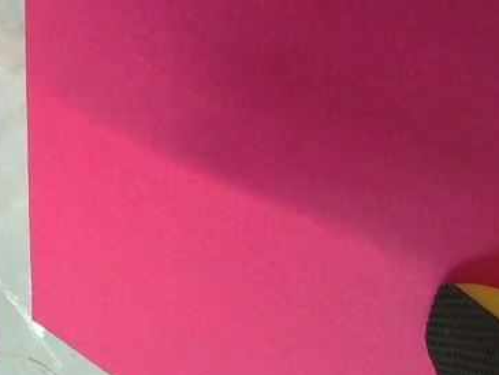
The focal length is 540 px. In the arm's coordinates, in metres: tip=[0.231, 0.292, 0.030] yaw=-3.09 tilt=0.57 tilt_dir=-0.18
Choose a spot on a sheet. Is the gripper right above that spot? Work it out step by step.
Sheet: pixel (319, 81)
Spot straight below the gripper: (265, 252)
Error right in the image ≈ 0.010 m
Error up in the image ≈ 0.038 m
Image right, in the arm's axes = (cos(yaw), sin(yaw)) = (cos(-3.09), sin(-3.09)) = (-0.999, -0.052)
Image up, in the arm's axes = (-sin(yaw), cos(yaw)) = (0.052, -0.999)
Move = error right × image right + error up × image up = 0.010 × (-0.999, -0.052) + 0.038 × (0.052, -0.999) = (-0.008, -0.038) m
Goal = tip + move = (0.231, 0.292) + (-0.008, -0.038) = (0.223, 0.254) m
Length of the move = √((-0.008)² + (-0.038)²) = 0.039 m
Lined up (within 0.02 m)? 0.039 ≥ 0.02, so no
